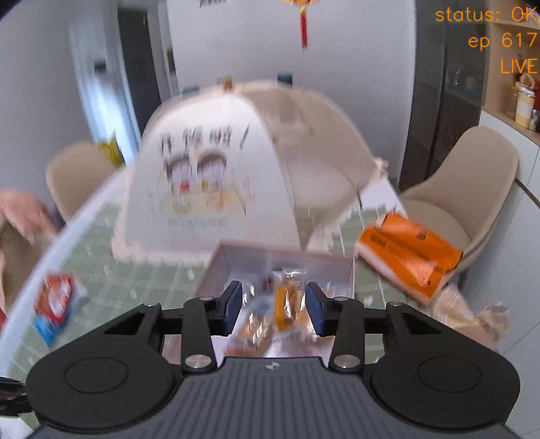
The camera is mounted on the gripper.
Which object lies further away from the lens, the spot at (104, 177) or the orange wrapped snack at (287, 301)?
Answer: the spot at (104, 177)
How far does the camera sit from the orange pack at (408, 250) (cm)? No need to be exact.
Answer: 33 cm
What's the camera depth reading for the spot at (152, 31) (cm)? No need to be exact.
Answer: 270 cm
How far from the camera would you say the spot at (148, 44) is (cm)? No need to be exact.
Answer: 273 cm
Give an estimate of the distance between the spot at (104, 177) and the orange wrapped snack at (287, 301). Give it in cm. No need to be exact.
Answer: 115 cm
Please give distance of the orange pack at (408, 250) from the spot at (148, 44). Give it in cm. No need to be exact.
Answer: 425 cm
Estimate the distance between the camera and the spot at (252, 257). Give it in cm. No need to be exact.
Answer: 37 cm
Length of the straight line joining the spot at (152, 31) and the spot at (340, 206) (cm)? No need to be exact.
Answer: 423 cm
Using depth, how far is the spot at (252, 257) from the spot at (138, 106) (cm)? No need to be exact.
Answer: 352 cm
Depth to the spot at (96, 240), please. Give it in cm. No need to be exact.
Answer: 50 cm
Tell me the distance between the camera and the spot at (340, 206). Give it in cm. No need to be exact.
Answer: 52 cm
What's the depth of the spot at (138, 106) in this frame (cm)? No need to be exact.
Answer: 284 cm
